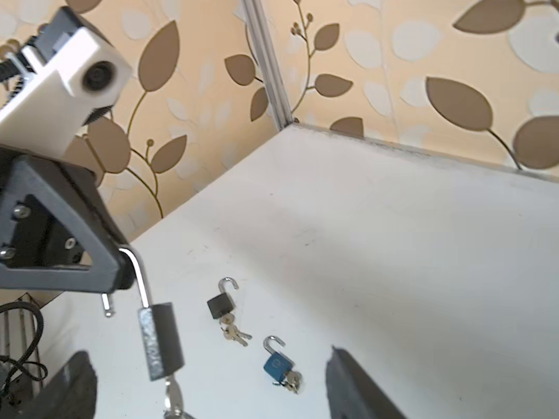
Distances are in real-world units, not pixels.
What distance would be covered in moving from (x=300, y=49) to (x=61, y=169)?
71.1cm

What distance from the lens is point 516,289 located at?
1.508 ft

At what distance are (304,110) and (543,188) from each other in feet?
1.634

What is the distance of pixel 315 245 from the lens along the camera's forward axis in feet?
1.906

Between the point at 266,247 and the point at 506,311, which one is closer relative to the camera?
the point at 506,311

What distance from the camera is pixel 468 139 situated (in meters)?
0.647

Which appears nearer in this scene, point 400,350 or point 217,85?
point 400,350

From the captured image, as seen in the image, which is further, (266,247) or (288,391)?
(266,247)

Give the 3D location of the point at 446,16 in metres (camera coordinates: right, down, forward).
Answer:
(0.241, -0.270, 0.551)

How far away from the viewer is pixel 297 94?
2.907 feet

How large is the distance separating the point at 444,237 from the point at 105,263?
483 millimetres

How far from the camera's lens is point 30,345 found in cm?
51.4

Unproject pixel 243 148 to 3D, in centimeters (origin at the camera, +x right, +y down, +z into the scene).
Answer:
(-9.8, -15.5, 92.7)

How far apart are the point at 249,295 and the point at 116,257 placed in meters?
0.393

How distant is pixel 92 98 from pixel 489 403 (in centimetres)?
41.8

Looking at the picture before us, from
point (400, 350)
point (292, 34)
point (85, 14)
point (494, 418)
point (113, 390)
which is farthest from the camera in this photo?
point (292, 34)

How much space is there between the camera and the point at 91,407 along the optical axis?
0.304 feet

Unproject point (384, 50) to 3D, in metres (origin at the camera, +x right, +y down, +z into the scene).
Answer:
(0.181, -0.269, 0.654)

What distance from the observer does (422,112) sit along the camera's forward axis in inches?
26.59

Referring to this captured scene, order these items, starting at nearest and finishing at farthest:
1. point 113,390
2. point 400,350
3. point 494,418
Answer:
1. point 494,418
2. point 400,350
3. point 113,390

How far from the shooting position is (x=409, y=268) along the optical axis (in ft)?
1.675

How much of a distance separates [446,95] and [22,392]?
0.791 m

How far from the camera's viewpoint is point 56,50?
167mm
